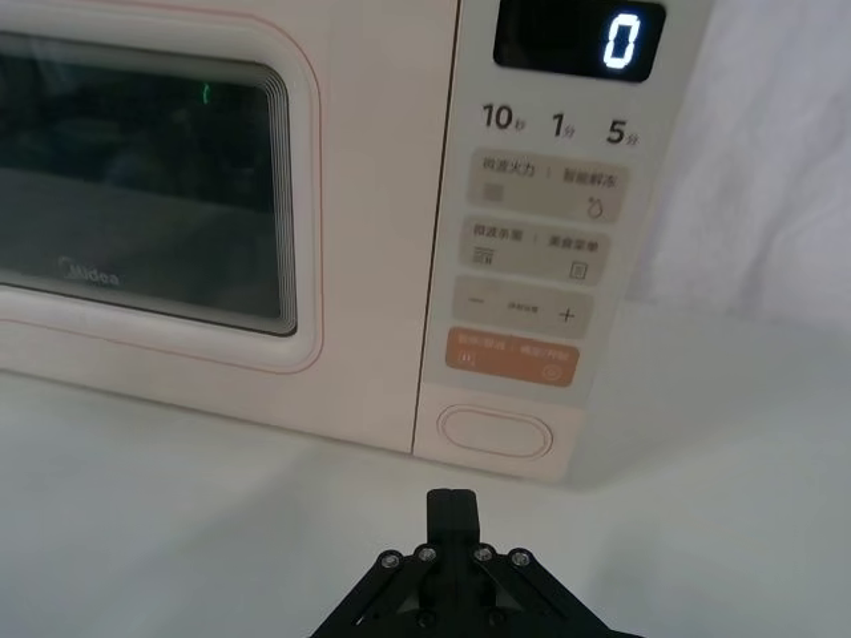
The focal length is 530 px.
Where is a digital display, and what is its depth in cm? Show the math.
Position in the image: (589, 39)
Edge pixels: (499, 25), (658, 45)
Size in pixels = √((658 − 499)² + (45 − 25)²) = 160 px
True size ≈ 5.2 cm
Distance from the camera = focal length × true size / size in pixels = 530 × 5.2 / 160 = 17.2 cm
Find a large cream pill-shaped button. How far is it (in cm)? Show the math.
Position in the image: (474, 428)
Edge pixels: (438, 422), (553, 443)
Size in pixels = √((553 − 438)² + (443 − 422)²) = 117 px
True size ≈ 5.8 cm
Distance from the camera = focal length × true size / size in pixels = 530 × 5.8 / 117 = 26.3 cm
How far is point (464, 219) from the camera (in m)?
0.208
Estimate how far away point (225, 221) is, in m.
0.236
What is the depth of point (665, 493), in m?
0.292
